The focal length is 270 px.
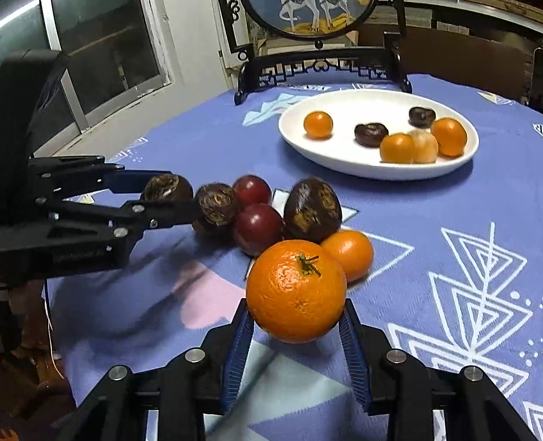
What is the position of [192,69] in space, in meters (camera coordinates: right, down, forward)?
(-0.469, -0.867, 1.302)

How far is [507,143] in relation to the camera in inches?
10.47

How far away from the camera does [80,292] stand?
220mm

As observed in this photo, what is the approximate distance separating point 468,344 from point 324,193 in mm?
138

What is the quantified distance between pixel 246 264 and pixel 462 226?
0.188 metres

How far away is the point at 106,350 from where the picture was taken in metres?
0.166

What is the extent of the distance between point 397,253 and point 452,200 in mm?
93

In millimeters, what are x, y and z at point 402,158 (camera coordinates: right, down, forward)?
(126, -63, 231)

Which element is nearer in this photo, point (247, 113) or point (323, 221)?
point (323, 221)

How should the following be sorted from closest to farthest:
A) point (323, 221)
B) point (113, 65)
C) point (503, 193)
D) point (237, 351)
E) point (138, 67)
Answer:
point (237, 351), point (323, 221), point (503, 193), point (113, 65), point (138, 67)

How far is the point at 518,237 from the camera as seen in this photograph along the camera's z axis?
0.160m

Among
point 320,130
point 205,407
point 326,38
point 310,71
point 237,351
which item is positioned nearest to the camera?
point 205,407

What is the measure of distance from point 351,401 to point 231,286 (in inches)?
4.66

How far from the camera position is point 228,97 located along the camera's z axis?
621mm

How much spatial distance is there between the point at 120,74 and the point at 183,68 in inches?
14.24

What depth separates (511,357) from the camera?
98mm

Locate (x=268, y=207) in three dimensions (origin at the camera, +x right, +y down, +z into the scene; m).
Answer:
(-0.002, -0.010, 0.201)

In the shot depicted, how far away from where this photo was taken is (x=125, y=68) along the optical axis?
1133 millimetres

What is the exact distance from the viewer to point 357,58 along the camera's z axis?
0.506m

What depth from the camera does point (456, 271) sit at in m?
0.159

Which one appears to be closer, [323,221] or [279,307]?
[279,307]

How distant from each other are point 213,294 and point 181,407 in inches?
5.58
